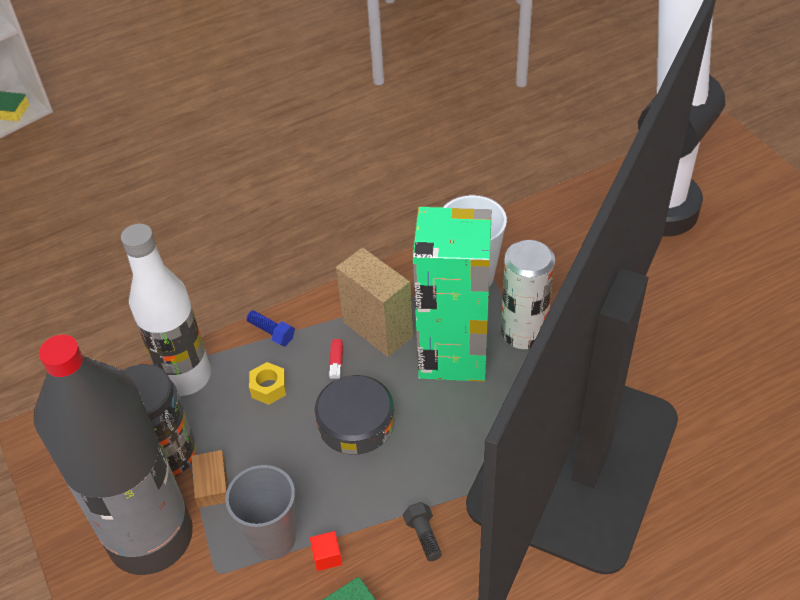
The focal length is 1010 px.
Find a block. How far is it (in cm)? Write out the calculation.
Pixel: (209, 478)
Edge pixels: (207, 453), (212, 504)
Apparent span = √((212 - 207)² + (504 - 453)²) = 51 px
Physical span ≈ 5.4 cm
Distance = focal length · physical span / apparent span = 1010 · 5.4 / 51 = 106.9 cm
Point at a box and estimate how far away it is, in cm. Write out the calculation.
Pixel: (452, 292)
Edge pixels: (415, 292), (488, 295)
Apparent span = √((488 - 415)² + (295 - 292)²) = 73 px
Physical span ≈ 7.4 cm
Distance = focal length · physical span / apparent span = 1010 · 7.4 / 73 = 102.4 cm
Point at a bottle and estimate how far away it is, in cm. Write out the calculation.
Pixel: (111, 458)
Edge pixels: (64, 478), (152, 427)
Apparent span = √((152 - 64)² + (478 - 427)²) = 102 px
Physical span ≈ 8.5 cm
Distance = focal length · physical span / apparent span = 1010 · 8.5 / 102 = 84.2 cm
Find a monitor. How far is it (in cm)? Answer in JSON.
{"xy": [590, 375], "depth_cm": 89.9}
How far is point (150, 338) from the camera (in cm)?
106.4
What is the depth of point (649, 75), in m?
2.68
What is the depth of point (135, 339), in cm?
217.4
